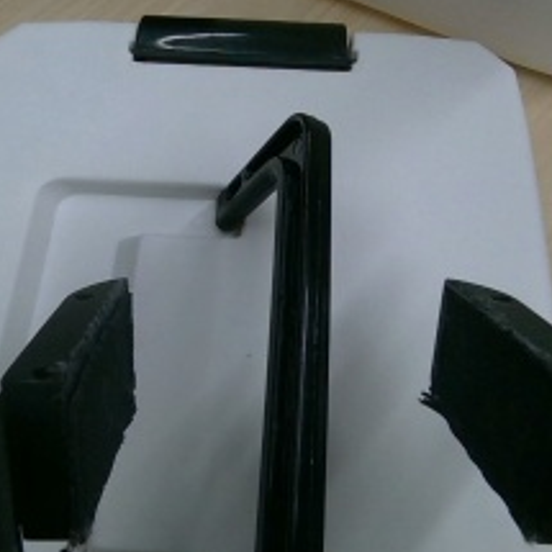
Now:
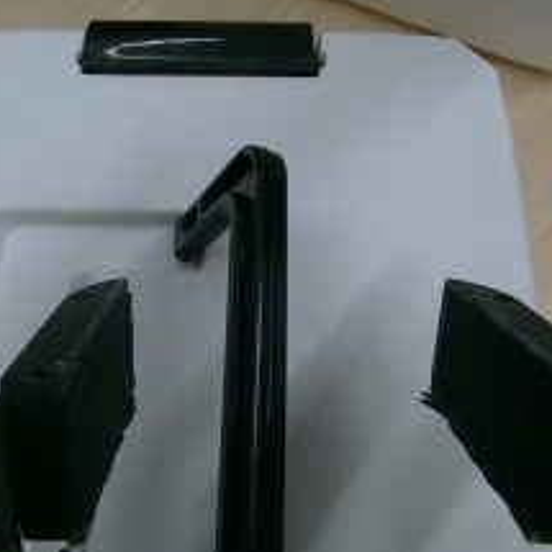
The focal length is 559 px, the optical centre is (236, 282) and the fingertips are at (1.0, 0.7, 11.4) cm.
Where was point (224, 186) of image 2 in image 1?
[272, 151]
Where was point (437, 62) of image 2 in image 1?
[461, 64]
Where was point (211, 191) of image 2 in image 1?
[257, 159]
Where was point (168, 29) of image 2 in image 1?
[214, 24]
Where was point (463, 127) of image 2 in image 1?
[483, 121]
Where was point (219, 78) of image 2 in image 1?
[260, 70]
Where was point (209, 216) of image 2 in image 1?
[254, 182]
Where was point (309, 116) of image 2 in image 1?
[342, 107]
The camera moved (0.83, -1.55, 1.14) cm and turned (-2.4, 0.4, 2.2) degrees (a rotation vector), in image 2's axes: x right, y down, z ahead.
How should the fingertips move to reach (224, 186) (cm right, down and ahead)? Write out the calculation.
In image 1: (272, 151)
Lens distortion: small
Corrected for the turn = (272, 151) rotated by (2.4, -0.4, -2.2) degrees = (263, 125)
Disparity in y = 125 - 186 = -61 px
Pixels from centre = 125 - 282 = -157 px
Depth = (focal length * move down - pixels from centre * move ahead) / disparity = (559 * (-1.55) - (-157) * 1.14) / (-61) = (-866.45 - (-178.98)) / (-61) = -687.47 / (-61) = 11.3 cm
Right of the camera = (x - centre x) * depth / focal length = (224 - 236) * 11.3 / 559 = -0.2 cm
Down from the camera = (y - centre y) * depth / focal length = (186 - 282) * 11.3 / 559 = -1.9 cm
From the fingertips = (right, down, depth) - fingertips = (-0.2, -1.9, 11.3) - (1.0, 0.7, 11.4) = (-1.2, -2.6, -0.1) cm
Would the fingertips close on that exact spot? no
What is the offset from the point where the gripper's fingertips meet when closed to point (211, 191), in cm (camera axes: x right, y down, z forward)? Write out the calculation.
In image 1: (257, 159)
Lens distortion: small
Corrected for the turn = (257, 159) rotated by (2.4, -0.4, -2.2) degrees = (248, 134)
Disparity in y = 134 - 191 = -57 px
Pixels from centre = 134 - 282 = -148 px
Depth = (focal length * move down - pixels from centre * move ahead) / disparity = (559 * (-1.55) - (-148) * 1.14) / (-57) = (-866.45 - (-168.72)) / (-57) = -697.73 / (-57) = 12.2 cm
Right of the camera = (x - centre x) * depth / focal length = (211 - 236) * 12.2 / 559 = -0.5 cm
Down from the camera = (y - centre y) * depth / focal length = (191 - 282) * 12.2 / 559 = -2.0 cm
From the fingertips = (right, down, depth) - fingertips = (-0.5, -2.0, 12.2) - (1.0, 0.7, 11.4) = (-1.5, -2.7, 0.8) cm
Would the fingertips close on that exact spot? no
